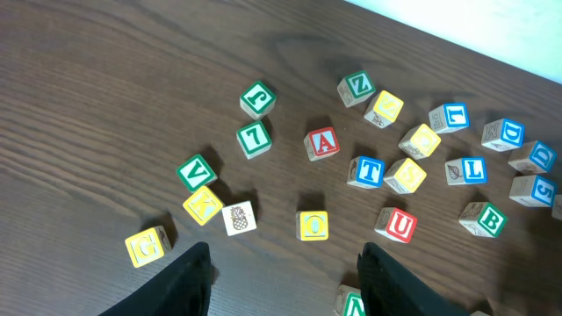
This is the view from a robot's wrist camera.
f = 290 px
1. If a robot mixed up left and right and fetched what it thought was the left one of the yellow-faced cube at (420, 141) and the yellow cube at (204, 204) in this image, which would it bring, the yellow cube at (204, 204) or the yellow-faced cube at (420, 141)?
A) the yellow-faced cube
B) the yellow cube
A) the yellow-faced cube
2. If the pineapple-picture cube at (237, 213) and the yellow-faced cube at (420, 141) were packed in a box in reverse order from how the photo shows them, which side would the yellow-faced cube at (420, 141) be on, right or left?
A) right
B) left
B) left
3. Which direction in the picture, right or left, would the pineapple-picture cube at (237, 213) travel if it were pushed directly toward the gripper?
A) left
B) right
B) right
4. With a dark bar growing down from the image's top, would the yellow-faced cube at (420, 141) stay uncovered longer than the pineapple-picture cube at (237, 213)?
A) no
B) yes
A) no
